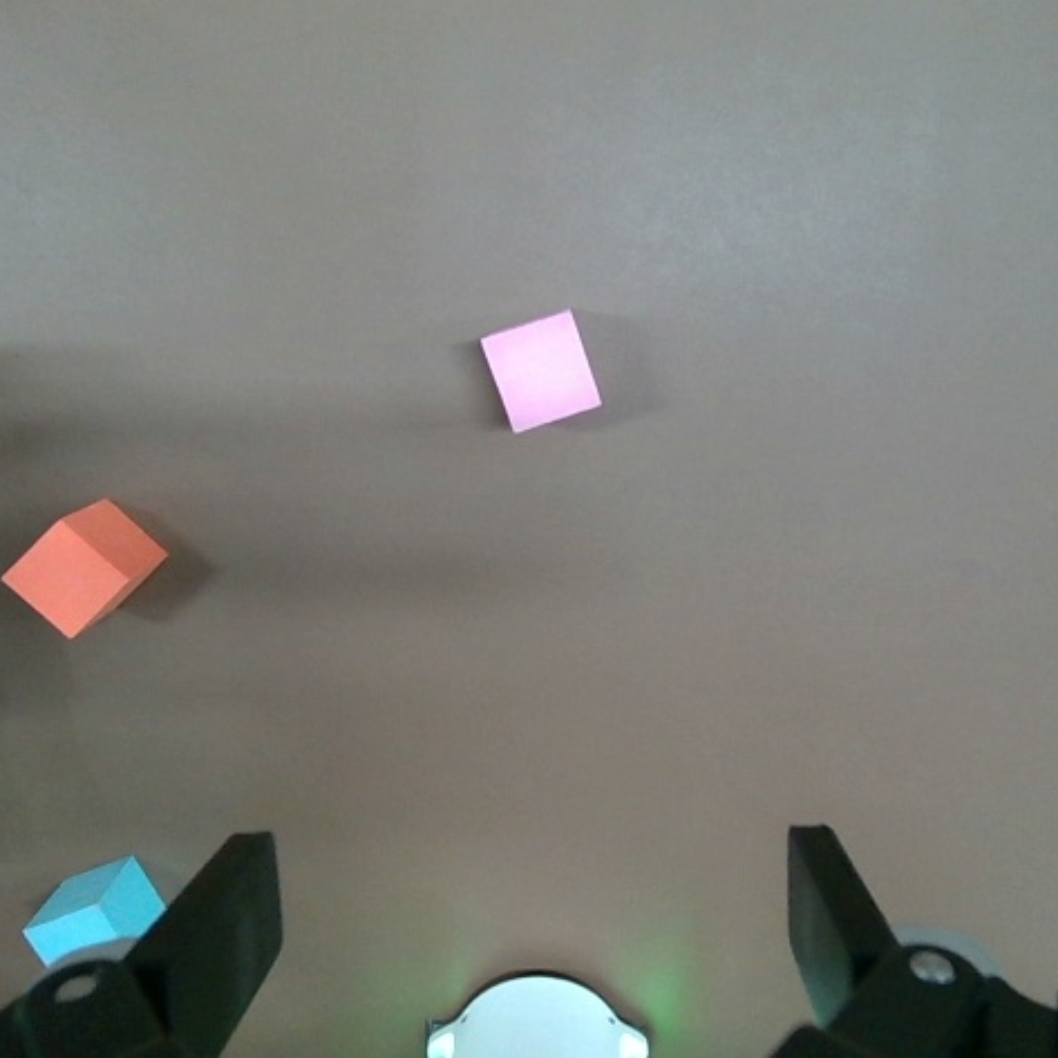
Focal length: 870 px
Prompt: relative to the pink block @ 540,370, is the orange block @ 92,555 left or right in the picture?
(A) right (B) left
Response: B

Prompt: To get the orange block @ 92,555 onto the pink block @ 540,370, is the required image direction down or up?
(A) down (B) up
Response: B

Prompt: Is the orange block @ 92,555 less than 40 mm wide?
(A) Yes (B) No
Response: B

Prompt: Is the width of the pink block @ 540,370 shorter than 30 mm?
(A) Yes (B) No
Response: B

